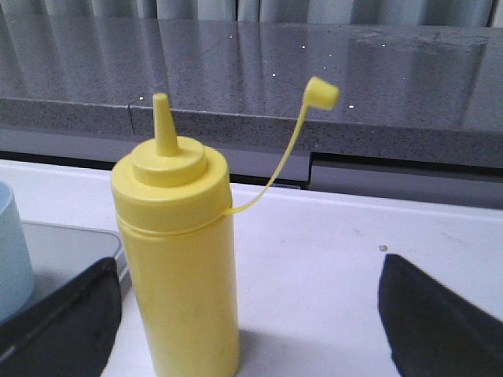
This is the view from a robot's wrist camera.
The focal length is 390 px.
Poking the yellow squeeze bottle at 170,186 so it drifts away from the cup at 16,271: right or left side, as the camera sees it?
Left

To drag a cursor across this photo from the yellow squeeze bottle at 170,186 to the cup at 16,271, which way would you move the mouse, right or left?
Left

